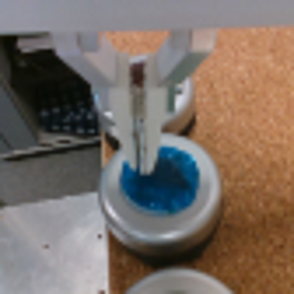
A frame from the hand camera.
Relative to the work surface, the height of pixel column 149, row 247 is 28 millimeters.
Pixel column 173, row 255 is 19 millimeters above the work surface.
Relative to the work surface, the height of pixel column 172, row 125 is 25 millimeters.
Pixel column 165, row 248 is 27 millimeters above the work surface.
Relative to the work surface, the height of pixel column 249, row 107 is 0 millimeters.
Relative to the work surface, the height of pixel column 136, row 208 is 40 millimeters.
